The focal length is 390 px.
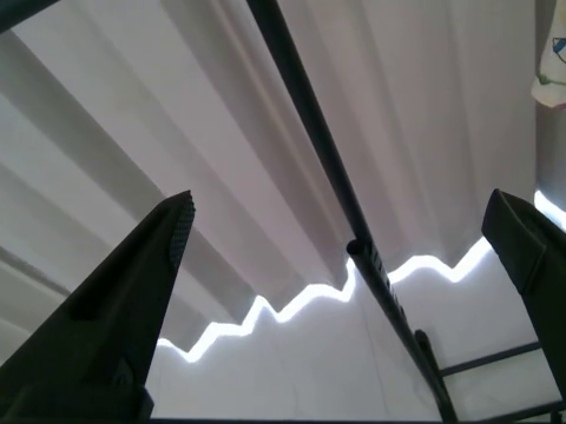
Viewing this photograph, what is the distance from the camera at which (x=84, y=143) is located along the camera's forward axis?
0.867 metres

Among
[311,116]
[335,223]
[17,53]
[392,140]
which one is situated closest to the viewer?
[311,116]

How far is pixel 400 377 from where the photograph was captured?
3.431 feet

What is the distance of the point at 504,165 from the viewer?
0.974m

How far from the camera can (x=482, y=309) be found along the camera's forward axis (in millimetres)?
1071

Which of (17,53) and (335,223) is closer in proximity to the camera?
(17,53)

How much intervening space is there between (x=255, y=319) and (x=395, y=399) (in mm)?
531

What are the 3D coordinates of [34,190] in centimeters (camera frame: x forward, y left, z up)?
(93.1, 58.2, 5.1)

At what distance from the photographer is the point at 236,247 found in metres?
1.143

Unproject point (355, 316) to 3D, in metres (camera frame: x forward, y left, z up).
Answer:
(1.204, -0.226, -0.330)

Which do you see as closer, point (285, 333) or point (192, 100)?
point (192, 100)

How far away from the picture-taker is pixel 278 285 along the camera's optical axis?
1.283 metres

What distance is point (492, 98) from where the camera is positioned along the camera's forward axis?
0.833m

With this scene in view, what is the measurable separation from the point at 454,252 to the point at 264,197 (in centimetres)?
63.5

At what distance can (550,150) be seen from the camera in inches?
37.44

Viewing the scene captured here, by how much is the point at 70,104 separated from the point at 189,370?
93.6cm

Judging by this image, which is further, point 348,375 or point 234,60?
point 348,375

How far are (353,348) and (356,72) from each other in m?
0.787

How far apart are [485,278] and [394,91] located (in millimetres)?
658

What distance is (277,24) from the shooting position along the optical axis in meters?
0.268

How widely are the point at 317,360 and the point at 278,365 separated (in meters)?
0.130

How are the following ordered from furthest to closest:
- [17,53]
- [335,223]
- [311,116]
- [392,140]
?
[335,223] → [392,140] → [17,53] → [311,116]

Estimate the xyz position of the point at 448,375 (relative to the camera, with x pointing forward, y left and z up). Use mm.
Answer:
(1008, -444, -441)
